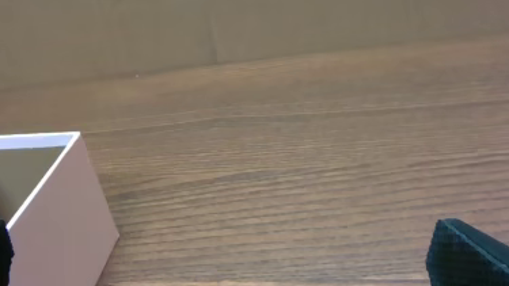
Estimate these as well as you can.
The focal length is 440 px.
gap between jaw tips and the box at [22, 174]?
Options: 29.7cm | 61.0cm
29.7cm
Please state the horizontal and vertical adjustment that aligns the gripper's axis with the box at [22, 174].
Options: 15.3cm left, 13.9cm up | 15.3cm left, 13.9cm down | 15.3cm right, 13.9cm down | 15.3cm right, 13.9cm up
15.3cm left, 13.9cm down
